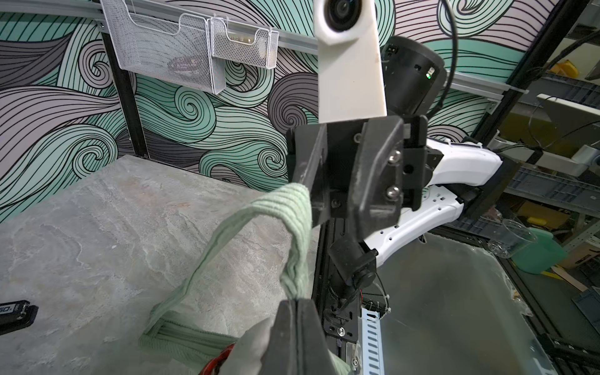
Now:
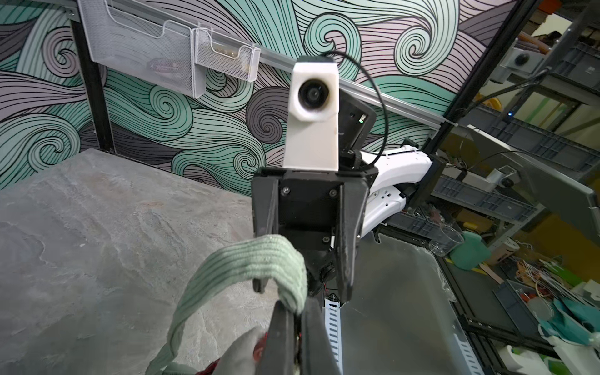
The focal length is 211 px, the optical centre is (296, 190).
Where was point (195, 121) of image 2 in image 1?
[218, 119]
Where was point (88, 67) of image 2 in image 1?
[119, 77]
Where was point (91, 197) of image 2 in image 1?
[124, 200]
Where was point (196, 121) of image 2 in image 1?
[219, 120]
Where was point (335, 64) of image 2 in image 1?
moved
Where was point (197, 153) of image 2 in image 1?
[222, 152]
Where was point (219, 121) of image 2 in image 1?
[241, 117]
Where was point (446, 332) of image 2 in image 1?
[520, 353]
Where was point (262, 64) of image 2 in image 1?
[281, 49]
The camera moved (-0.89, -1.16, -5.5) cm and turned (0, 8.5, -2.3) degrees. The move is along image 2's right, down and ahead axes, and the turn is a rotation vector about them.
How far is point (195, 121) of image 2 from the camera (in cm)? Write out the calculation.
Match in image 1: (218, 119)
Lens distortion: small
With the camera's turn undone = (218, 119) rotated by (0, -8.5, 2.3) degrees = (183, 110)
Shift in x = 183 - 195 = -12 px
Pixels from centre = 183 - 296 = -113 px
Depth = (focal length · move right - pixels from centre · move ahead) / shift = (211 · (-0.89) - (-113) · (-5.5)) / (-12) = (-187.79 - 621.5) / (-12) = -809.29 / (-12) = 67.4 cm
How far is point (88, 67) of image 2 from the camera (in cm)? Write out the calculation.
Match in image 1: (119, 77)
Lens distortion: small, but non-square pixels can throw off triangulation
Estimated depth ≈ 60.7 cm
